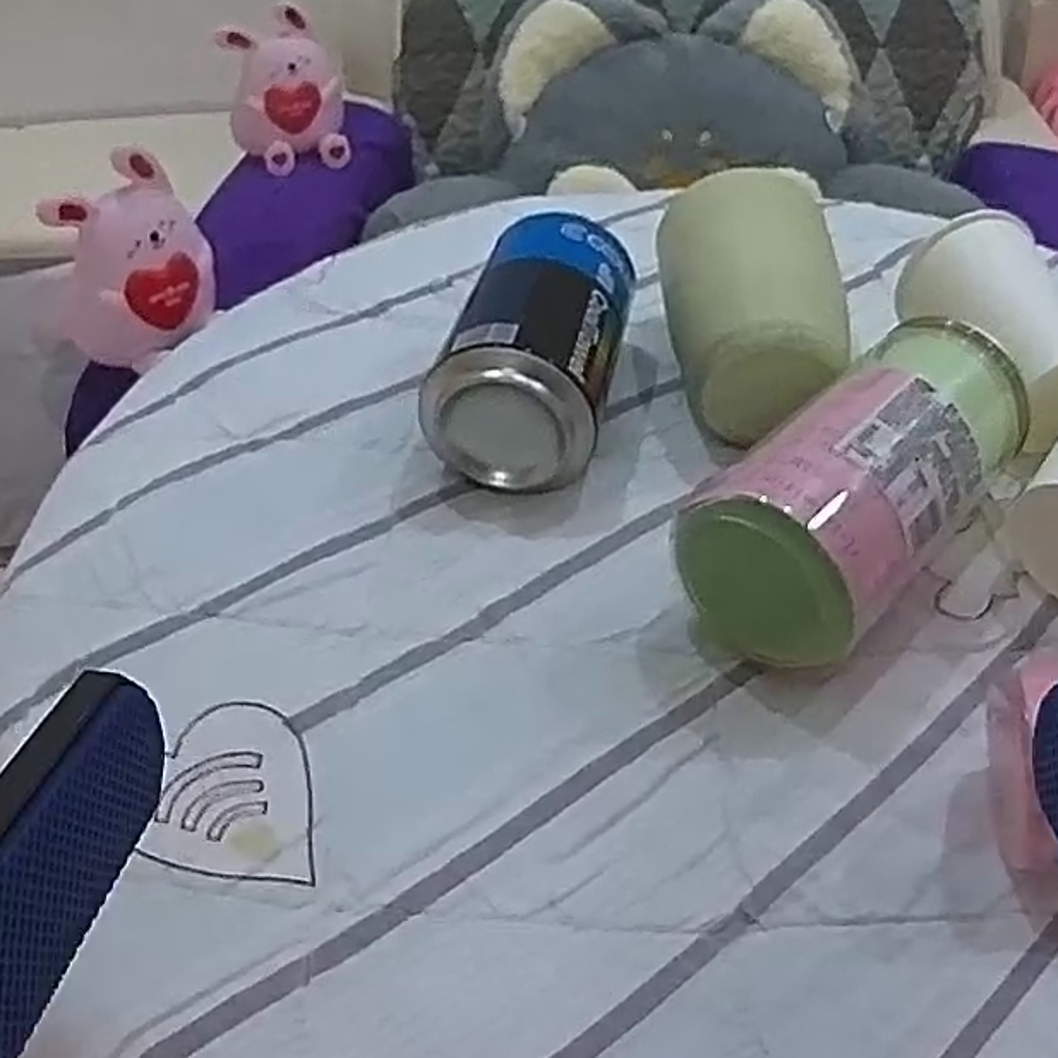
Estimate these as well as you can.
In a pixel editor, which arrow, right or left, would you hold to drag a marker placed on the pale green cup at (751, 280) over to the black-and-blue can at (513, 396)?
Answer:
left
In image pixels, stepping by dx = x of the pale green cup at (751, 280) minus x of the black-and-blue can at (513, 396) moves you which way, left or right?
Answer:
right
